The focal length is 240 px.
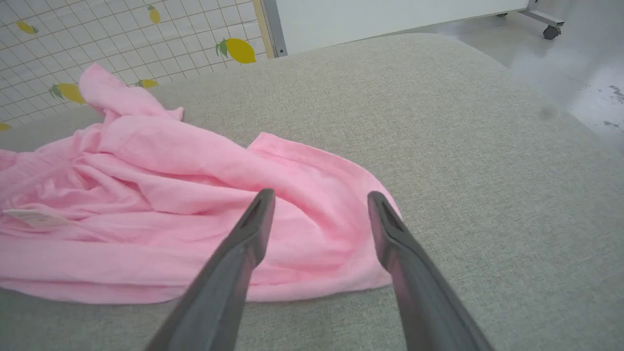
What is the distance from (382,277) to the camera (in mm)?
141

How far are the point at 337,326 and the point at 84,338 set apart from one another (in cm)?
16.0

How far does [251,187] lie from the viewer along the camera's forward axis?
0.576 ft

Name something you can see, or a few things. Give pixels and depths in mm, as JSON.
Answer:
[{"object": "cloth", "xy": [146, 195], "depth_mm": 174}]

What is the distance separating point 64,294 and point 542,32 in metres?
1.717

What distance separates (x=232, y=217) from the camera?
0.558 ft

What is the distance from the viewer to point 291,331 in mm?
135

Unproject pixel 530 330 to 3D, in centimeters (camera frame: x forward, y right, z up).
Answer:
(12.1, 11.5, -8.2)

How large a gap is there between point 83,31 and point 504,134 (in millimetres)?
1038

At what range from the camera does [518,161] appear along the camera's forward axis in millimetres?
187

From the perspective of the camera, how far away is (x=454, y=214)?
165mm

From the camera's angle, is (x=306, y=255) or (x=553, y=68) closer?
(x=306, y=255)

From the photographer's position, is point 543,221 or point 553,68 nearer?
point 543,221

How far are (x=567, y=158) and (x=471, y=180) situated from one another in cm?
8.4

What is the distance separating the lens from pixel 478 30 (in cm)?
116.6

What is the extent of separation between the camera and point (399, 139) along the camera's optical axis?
0.214 metres

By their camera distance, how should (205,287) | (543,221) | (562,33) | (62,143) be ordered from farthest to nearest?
(562,33)
(62,143)
(543,221)
(205,287)

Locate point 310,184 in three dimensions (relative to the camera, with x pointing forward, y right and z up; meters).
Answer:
(0.176, -0.001, -0.007)
